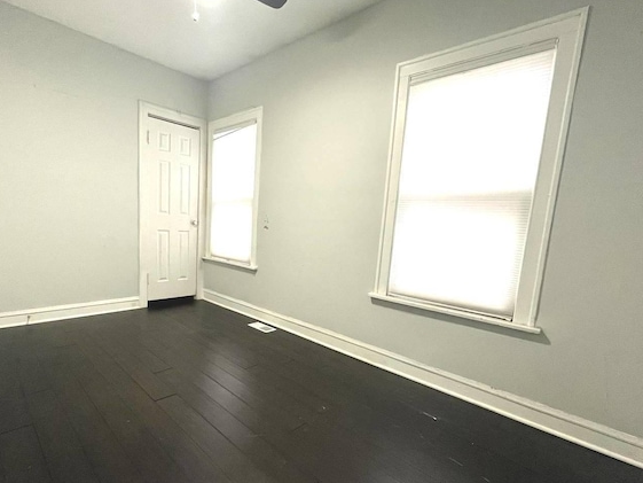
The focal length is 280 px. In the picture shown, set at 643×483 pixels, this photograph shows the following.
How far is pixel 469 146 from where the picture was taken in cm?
178

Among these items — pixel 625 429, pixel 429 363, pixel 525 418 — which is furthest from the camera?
pixel 429 363

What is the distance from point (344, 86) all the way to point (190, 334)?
2.56 metres

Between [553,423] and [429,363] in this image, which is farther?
[429,363]

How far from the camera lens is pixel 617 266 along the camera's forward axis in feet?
4.48

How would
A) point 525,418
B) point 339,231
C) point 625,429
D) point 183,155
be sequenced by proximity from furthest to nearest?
point 183,155 > point 339,231 > point 525,418 > point 625,429

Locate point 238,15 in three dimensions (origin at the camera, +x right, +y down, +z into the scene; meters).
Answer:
(-0.67, -1.84, 2.31)

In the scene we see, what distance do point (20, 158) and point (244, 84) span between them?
217 centimetres

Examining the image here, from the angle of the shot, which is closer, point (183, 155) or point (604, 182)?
point (604, 182)

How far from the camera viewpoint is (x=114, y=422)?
139 cm

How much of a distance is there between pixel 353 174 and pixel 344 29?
1.19 metres

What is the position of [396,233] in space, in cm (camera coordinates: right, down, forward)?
(56, -6, 208)

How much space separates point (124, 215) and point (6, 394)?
1937 mm

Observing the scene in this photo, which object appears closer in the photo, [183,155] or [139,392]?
[139,392]

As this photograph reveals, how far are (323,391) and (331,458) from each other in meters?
0.53

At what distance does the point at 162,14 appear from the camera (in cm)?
236

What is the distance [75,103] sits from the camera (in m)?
2.70

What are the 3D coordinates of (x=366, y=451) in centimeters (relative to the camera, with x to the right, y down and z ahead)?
(21, 99, 130)

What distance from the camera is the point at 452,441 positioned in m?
1.41

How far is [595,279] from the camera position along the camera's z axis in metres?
1.41

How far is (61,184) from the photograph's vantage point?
268cm

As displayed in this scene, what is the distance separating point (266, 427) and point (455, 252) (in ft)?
4.99

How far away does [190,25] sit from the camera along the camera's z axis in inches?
97.9
